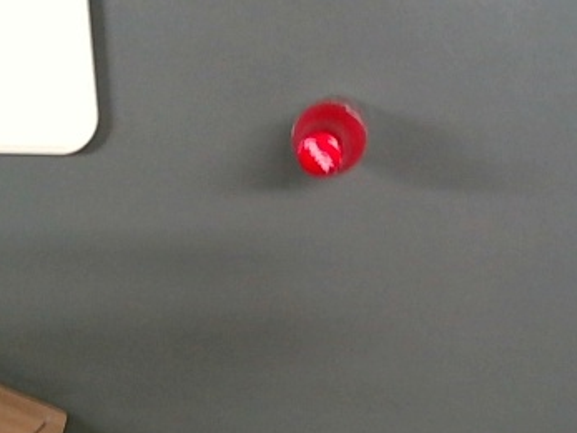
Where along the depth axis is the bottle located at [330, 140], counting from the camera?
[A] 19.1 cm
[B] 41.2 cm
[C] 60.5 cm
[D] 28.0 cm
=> B
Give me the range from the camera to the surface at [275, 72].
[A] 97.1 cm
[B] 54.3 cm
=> B
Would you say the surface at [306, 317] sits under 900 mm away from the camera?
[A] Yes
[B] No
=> A
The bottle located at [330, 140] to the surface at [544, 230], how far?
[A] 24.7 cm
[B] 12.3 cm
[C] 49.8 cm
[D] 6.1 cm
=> A
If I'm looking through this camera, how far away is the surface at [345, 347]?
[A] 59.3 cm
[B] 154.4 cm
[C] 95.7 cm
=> A
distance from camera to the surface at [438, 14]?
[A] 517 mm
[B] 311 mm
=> A
